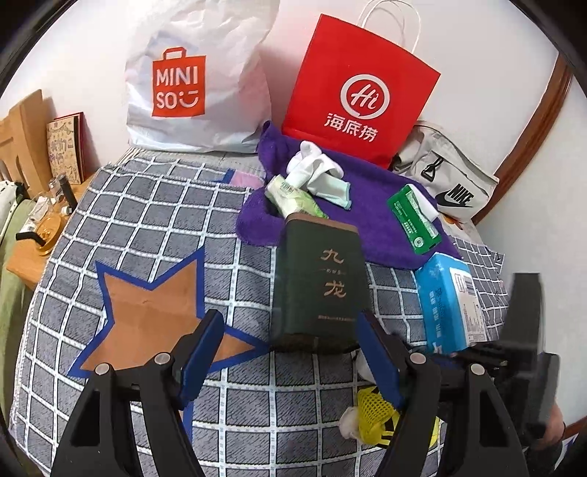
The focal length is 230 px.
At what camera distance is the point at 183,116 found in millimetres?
242

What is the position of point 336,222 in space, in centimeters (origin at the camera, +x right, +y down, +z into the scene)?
(4.7, -3.4, 22.6)

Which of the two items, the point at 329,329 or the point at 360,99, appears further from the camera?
the point at 360,99

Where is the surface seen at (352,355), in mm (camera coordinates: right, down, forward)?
(65, 105, 213)

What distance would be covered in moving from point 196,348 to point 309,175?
0.818ft

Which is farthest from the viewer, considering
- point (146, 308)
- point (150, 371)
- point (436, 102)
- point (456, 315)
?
point (436, 102)

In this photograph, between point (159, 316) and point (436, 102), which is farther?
point (436, 102)

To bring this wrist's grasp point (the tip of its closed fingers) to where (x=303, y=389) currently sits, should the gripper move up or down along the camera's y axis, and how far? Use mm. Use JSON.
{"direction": "down", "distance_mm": 88}

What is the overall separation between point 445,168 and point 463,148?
81 mm

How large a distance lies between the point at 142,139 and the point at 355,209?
1.244ft

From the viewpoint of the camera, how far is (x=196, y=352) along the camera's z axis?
0.077 metres

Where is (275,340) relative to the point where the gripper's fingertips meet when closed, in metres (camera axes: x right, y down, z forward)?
(-0.012, 0.035, 0.044)

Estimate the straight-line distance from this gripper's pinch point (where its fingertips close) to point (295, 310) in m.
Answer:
0.031

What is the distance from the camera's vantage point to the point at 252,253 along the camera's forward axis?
247 mm

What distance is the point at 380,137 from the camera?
1.162 ft

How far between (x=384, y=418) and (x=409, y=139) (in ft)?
1.650

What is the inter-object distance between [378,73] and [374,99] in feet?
0.165

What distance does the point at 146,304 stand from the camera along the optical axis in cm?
18.0

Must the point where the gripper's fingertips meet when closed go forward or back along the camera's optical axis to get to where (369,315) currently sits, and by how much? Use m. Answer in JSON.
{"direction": "back", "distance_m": 0.025}

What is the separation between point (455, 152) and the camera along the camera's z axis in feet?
1.173

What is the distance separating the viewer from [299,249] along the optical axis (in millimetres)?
194

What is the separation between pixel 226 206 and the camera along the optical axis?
0.899ft

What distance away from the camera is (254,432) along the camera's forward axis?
14.6 cm

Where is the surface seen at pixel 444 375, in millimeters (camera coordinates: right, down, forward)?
(59, 47, 63)

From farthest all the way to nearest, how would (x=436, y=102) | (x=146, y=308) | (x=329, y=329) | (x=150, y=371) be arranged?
(x=436, y=102) → (x=146, y=308) → (x=329, y=329) → (x=150, y=371)

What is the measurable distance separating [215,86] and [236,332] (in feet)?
0.942
